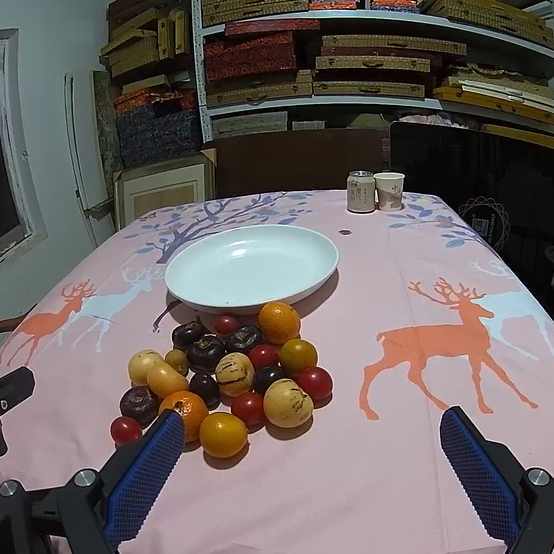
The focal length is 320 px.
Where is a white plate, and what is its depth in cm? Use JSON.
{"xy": [250, 266], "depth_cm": 49.3}
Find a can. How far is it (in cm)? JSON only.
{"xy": [359, 182], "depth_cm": 65.5}
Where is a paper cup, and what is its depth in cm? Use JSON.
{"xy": [388, 182], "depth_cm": 65.6}
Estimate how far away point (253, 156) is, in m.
1.41
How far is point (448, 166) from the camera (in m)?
1.26
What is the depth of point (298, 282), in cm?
44.4
